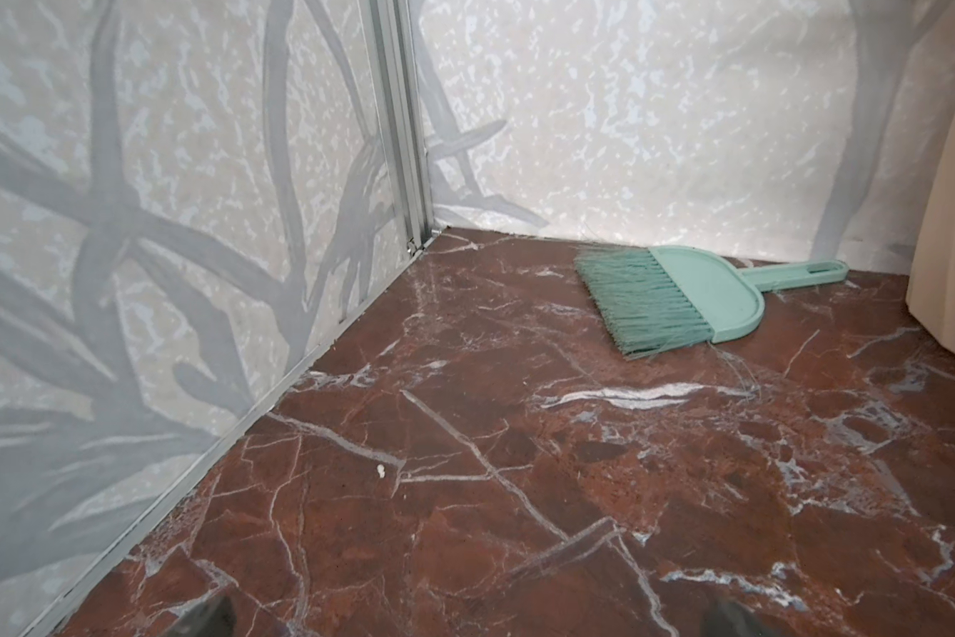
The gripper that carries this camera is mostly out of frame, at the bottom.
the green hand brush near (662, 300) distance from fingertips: 12.2 inches
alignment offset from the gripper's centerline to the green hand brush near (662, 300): right: 5.8 inches and down: 1.6 inches
